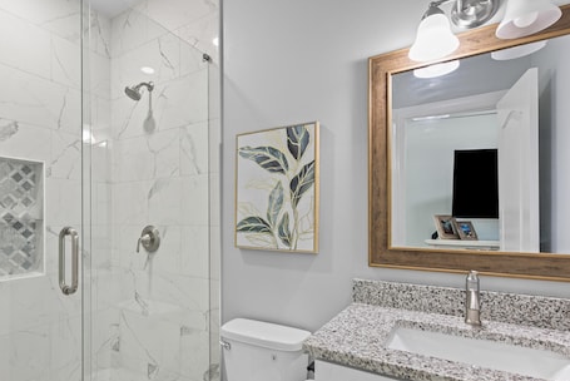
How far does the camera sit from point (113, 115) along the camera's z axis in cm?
162

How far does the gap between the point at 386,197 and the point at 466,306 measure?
1.52ft

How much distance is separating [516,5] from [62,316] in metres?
2.15

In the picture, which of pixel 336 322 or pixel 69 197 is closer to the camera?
pixel 336 322

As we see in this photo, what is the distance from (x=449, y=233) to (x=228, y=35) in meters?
1.44

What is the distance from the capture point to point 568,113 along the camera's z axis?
120 cm

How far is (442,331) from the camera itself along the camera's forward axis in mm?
1161

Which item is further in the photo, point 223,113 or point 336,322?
point 223,113

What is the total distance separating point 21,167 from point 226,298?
44.9 inches

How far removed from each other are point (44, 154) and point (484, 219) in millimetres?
1824

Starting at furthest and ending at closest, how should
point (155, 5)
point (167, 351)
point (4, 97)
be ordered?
point (155, 5)
point (167, 351)
point (4, 97)

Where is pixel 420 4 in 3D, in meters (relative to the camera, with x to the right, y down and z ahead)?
(0.49, -0.68, 1.43)

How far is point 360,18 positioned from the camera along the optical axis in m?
1.54

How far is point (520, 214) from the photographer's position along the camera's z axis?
1242 millimetres

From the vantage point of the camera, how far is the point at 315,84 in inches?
63.7

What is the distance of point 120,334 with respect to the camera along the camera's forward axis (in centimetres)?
166

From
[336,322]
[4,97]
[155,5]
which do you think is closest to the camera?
[336,322]

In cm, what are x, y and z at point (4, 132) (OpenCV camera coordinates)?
(-122, -25, 145)

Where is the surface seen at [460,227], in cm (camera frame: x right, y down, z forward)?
(61, 14, 132)

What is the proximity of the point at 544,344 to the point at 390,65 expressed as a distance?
1.04 meters

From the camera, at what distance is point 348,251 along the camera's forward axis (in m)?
1.50

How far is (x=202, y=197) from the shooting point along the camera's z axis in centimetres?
187
